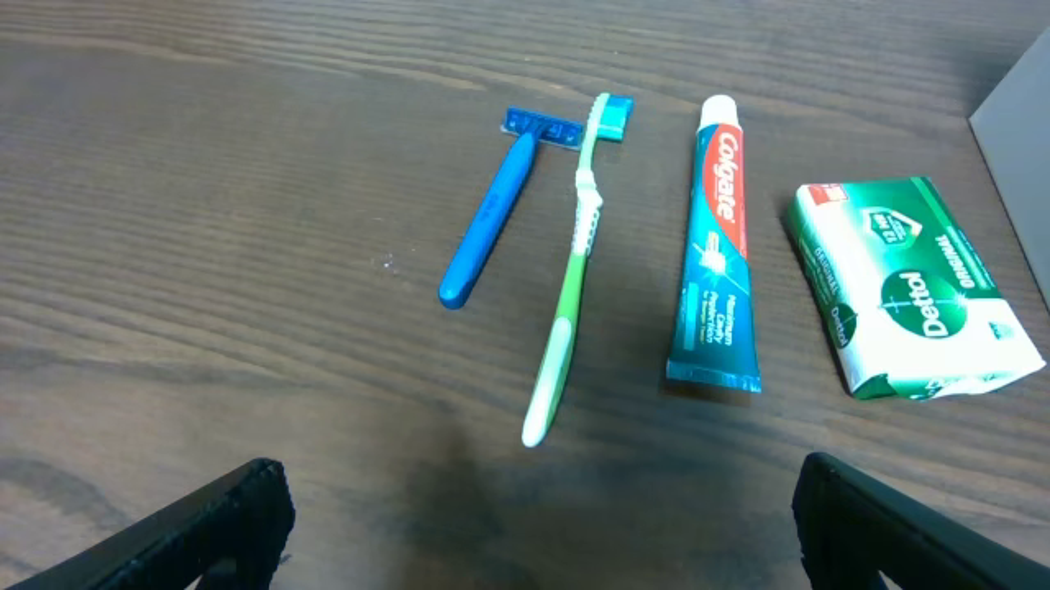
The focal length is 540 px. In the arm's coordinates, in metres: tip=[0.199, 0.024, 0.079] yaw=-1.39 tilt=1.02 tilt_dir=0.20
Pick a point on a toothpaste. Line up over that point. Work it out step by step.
Toothpaste: at (712, 359)
Spot straight below the gripper: (530, 551)
Offset right in the picture ≈ 0.066 m
Offset up in the picture ≈ 0.063 m
Picture right, in the arm's axes = (cos(yaw), sin(yaw)) = (cos(-1.39), sin(-1.39)) = (0.180, -0.984)
Picture up, in the arm's axes = (-sin(yaw), cos(yaw)) = (0.984, 0.180)
Move = offset right × picture right + offset up × picture up = 0.066 × (0.180, -0.984) + 0.063 × (0.984, 0.180) = (0.074, -0.054) m
Goal = tip + move = (0.199, 0.024) + (0.074, -0.054) = (0.273, -0.030) m
Length of the move = √(0.074² + (-0.054)²) = 0.092 m
Already lined up (within 0.02 m)? 0.092 ≥ 0.02, so no
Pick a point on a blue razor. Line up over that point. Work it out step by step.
Blue razor: at (537, 128)
Spot straight below the gripper: (530, 551)
Offset right in the picture ≈ 0.002 m
Offset up in the picture ≈ 0.189 m
Picture right, in the arm's axes = (cos(yaw), sin(yaw)) = (cos(-1.39), sin(-1.39)) = (0.180, -0.984)
Picture up, in the arm's axes = (-sin(yaw), cos(yaw)) = (0.984, 0.180)
Move = offset right × picture right + offset up × picture up = 0.002 × (0.180, -0.984) + 0.189 × (0.984, 0.180) = (0.186, 0.032) m
Goal = tip + move = (0.199, 0.024) + (0.186, 0.032) = (0.385, 0.056) m
Length of the move = √(0.186² + 0.032²) = 0.189 m
Already lined up (within 0.02 m)? 0.189 ≥ 0.02, so no
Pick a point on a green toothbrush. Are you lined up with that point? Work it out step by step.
Green toothbrush: at (611, 112)
Spot straight below the gripper: (530, 551)
Offset right in the picture ≈ 0.039 m
Offset up in the picture ≈ 0.197 m
Picture right, in the arm's axes = (cos(yaw), sin(yaw)) = (cos(-1.39), sin(-1.39)) = (0.180, -0.984)
Picture up, in the arm's axes = (-sin(yaw), cos(yaw)) = (0.984, 0.180)
Move = offset right × picture right + offset up × picture up = 0.039 × (0.180, -0.984) + 0.197 × (0.984, 0.180) = (0.201, -0.003) m
Goal = tip + move = (0.199, 0.024) + (0.201, -0.003) = (0.400, 0.021) m
Length of the move = √(0.201² + (-0.003)²) = 0.201 m
Lined up (within 0.02 m)? 0.201 ≥ 0.02, so no
